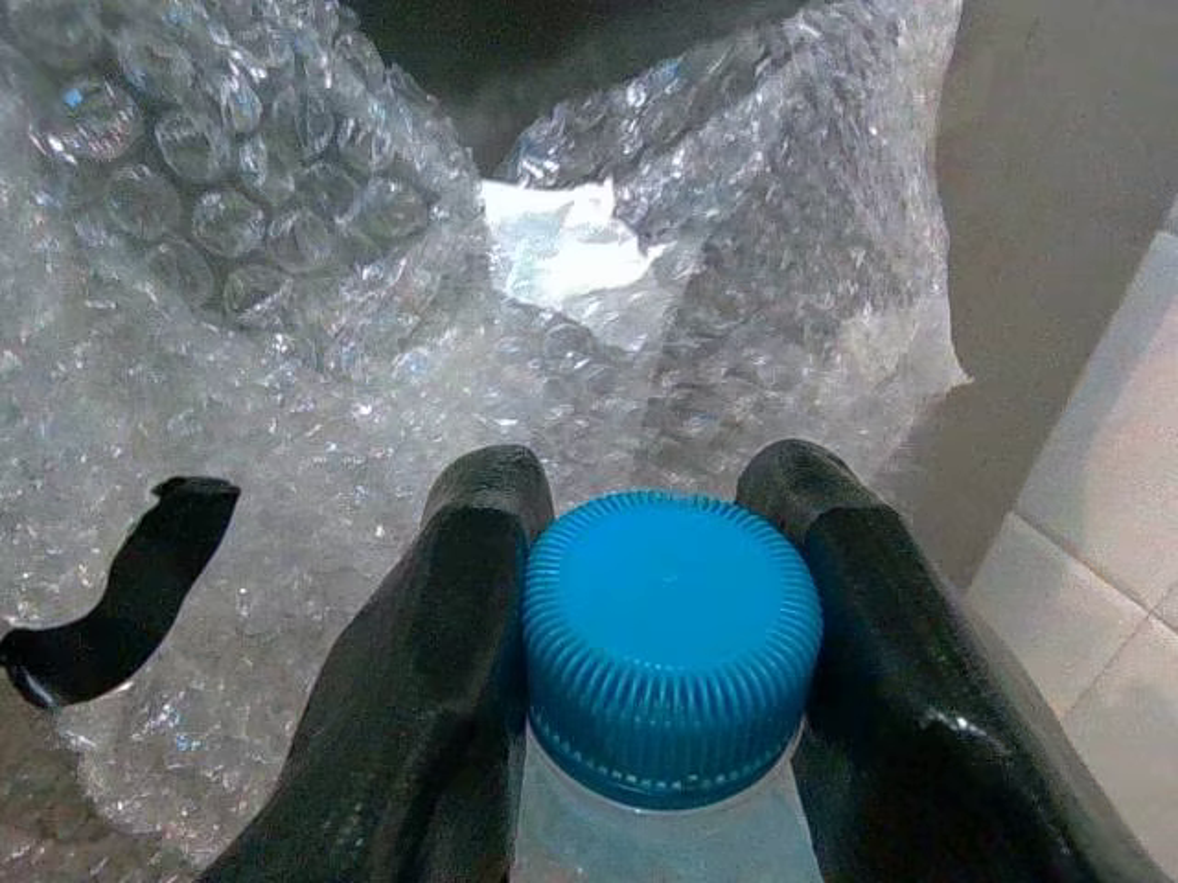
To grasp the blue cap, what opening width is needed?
roughly 1.0 inches
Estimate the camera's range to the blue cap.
roughly 2.6 inches
